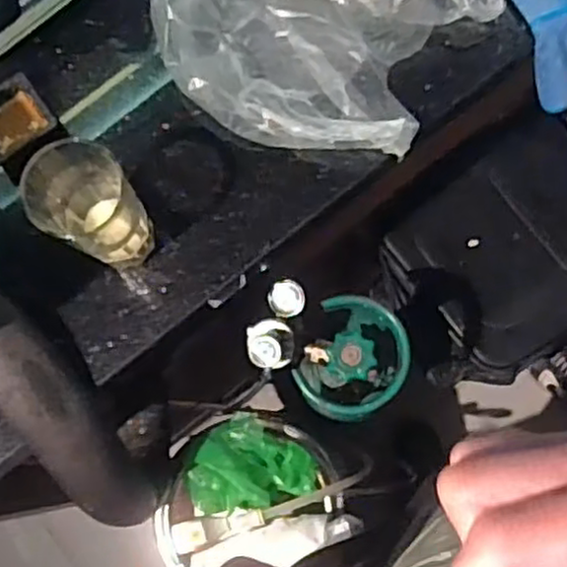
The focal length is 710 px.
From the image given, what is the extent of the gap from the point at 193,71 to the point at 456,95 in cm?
25.6

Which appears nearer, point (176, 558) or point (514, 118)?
point (176, 558)

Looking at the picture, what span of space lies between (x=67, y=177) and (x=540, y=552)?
1.789ft

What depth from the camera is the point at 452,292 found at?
1046 mm

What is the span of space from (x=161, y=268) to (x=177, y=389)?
0.724 m

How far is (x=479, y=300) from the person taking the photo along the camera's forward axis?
41.17 inches

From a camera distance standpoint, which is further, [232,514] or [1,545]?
[1,545]

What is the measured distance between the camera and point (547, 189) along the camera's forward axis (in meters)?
1.057

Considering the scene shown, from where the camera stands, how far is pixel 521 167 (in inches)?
41.66

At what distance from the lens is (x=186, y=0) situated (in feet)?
2.333

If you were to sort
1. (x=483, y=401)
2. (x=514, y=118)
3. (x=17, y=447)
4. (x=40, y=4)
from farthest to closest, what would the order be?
(x=483, y=401)
(x=514, y=118)
(x=40, y=4)
(x=17, y=447)

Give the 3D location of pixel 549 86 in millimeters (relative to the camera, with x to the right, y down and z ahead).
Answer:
(277, -202, 750)

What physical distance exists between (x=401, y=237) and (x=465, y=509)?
87.6 centimetres

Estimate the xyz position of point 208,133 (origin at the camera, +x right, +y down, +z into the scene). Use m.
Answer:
(-0.073, -0.146, 0.734)

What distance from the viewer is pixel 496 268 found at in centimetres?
104.7

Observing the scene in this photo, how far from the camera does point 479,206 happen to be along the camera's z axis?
3.412 ft

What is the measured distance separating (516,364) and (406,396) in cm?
26.3

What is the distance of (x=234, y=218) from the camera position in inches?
27.94

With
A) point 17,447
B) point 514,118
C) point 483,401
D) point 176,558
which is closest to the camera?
point 17,447

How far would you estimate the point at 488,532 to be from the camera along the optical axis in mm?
180

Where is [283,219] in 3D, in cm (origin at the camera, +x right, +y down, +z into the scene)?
(0.1, -6.1, 71.2)

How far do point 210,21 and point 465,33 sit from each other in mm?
248

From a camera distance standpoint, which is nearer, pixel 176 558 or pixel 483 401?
pixel 176 558
